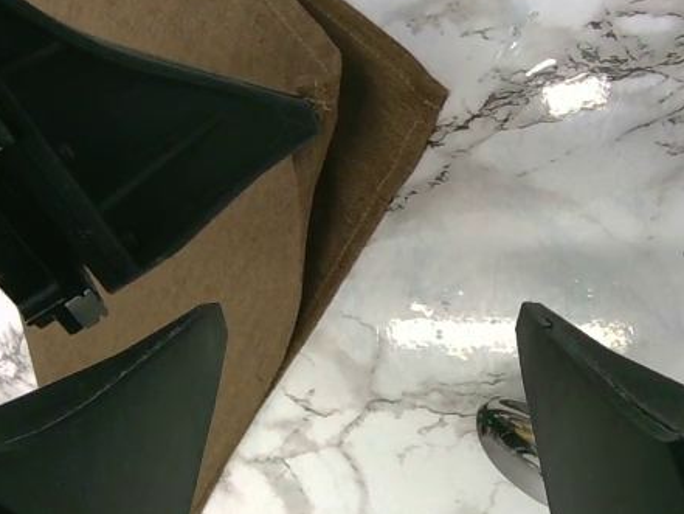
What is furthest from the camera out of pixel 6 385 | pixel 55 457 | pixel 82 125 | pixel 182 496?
pixel 6 385

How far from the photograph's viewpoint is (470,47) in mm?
217

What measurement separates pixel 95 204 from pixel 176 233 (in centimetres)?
2.6

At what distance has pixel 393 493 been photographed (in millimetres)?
282

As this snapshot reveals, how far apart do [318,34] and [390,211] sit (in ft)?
0.25

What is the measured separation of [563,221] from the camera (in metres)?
0.21

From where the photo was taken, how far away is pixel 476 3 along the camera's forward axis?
212 millimetres

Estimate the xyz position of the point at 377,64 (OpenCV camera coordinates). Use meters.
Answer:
(0.014, -0.076, 0.239)

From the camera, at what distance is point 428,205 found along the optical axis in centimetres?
24.0

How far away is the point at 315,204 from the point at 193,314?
13.8 cm

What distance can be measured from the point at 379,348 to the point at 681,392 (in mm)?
186

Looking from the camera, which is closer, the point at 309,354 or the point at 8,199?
the point at 8,199

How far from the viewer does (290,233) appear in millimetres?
281

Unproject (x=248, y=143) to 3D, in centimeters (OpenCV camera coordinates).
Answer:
(-2.9, -3.6, 19.6)

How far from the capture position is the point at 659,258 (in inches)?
7.61

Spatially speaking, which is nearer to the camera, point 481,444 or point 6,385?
point 481,444

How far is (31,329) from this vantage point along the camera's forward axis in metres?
0.43

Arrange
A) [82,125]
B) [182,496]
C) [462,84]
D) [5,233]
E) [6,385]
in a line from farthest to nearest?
[6,385] > [462,84] > [82,125] > [5,233] > [182,496]

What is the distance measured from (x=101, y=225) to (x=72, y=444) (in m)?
0.09

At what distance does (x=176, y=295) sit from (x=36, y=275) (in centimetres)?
19.0

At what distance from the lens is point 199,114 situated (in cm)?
18.4

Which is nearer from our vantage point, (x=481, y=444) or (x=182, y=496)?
(x=182, y=496)

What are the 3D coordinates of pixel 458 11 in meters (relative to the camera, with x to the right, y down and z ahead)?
(0.043, -0.090, 0.217)
